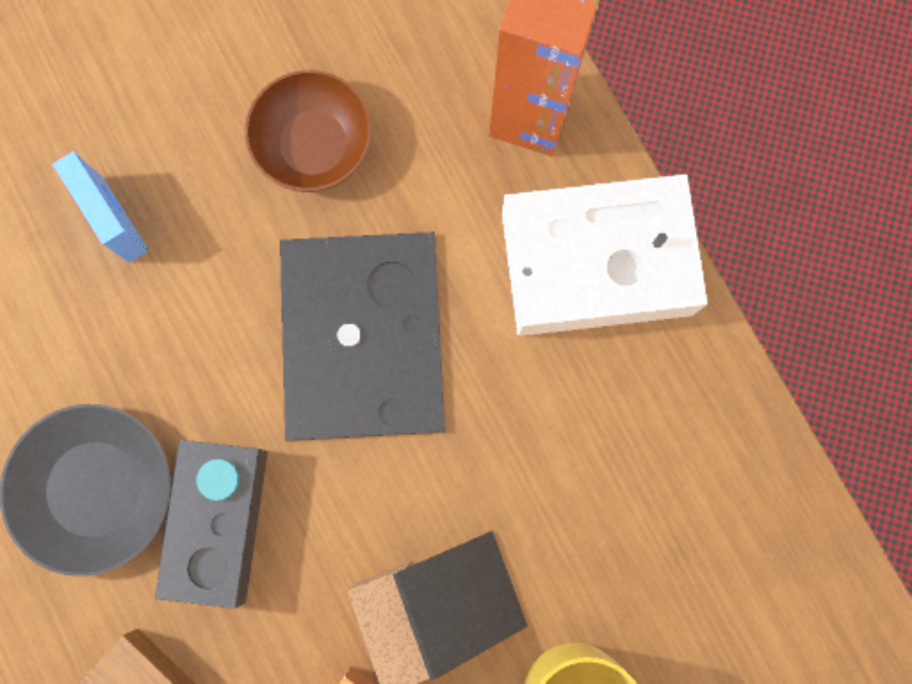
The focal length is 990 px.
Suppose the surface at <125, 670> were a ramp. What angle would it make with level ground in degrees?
0°
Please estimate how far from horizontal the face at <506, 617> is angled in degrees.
44°
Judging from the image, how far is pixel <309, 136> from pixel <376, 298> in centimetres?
17 centimeters
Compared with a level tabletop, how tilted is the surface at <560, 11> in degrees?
0°
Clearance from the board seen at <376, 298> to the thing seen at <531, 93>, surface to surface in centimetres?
11 centimeters
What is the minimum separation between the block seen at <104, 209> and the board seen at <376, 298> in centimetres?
13 centimeters
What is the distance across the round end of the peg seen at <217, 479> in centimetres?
4 centimeters
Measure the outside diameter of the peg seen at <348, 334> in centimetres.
2 centimeters
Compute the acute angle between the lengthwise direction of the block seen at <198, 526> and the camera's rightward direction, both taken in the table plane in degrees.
83°
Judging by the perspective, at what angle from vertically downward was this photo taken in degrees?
9°
